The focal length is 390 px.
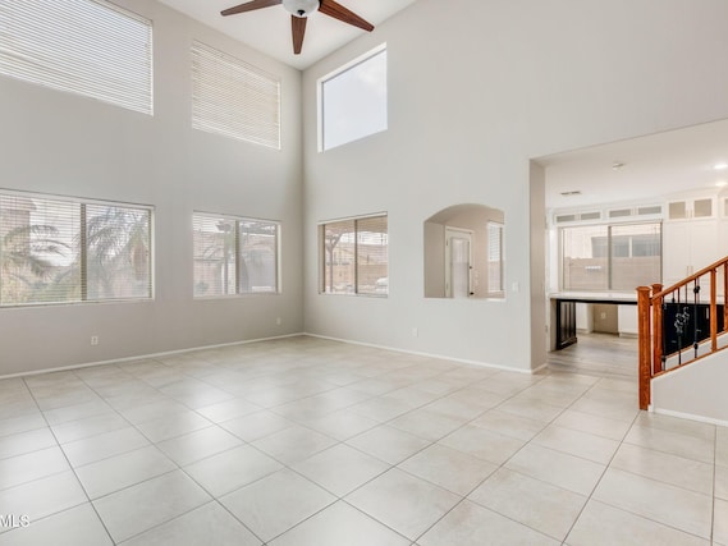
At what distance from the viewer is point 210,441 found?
2.95 meters

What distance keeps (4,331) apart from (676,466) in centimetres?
683

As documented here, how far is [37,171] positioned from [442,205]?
551cm

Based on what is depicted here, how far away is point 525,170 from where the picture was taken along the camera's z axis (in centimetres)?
503

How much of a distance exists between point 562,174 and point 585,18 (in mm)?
2093

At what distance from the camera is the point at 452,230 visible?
6.82 metres

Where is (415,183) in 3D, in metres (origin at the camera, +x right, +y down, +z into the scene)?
(0.80, -1.42, 6.18)

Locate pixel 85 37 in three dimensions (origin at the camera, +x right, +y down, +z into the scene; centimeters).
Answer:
(-398, -335, 532)

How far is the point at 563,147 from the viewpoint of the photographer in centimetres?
472

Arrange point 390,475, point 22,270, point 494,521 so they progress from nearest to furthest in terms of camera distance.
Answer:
point 494,521, point 390,475, point 22,270

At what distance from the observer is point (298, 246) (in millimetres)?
8015

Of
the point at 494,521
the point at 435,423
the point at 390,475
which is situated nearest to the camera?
the point at 494,521

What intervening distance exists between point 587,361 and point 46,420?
659 centimetres

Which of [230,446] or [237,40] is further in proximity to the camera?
[237,40]

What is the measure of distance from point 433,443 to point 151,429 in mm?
2319

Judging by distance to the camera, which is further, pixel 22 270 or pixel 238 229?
pixel 238 229

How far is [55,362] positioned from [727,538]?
6597mm

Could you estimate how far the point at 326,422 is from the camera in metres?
3.36

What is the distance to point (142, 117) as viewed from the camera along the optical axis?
19.0 ft

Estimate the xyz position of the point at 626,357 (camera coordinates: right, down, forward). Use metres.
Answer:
(3.97, 1.28, 6.06)

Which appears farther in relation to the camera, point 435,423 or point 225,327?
point 225,327

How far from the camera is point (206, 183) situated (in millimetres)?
6556

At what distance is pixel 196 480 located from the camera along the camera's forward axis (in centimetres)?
239
